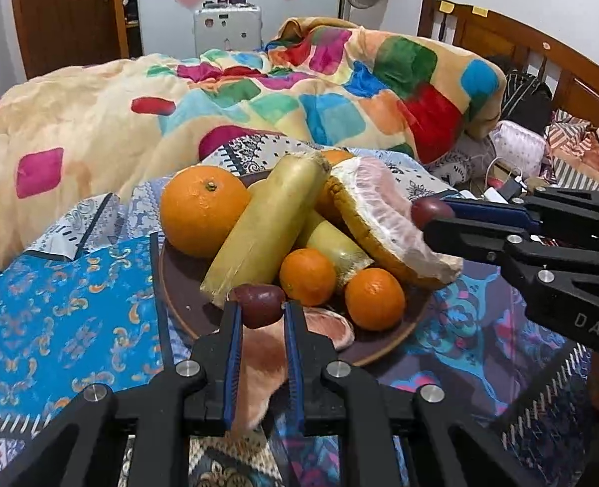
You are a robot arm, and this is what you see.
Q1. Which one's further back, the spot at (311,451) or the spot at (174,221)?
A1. the spot at (174,221)

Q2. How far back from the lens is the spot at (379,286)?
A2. 167 millimetres

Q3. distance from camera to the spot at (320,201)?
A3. 223 millimetres

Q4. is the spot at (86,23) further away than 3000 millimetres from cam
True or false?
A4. false

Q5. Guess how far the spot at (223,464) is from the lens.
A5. 128 millimetres

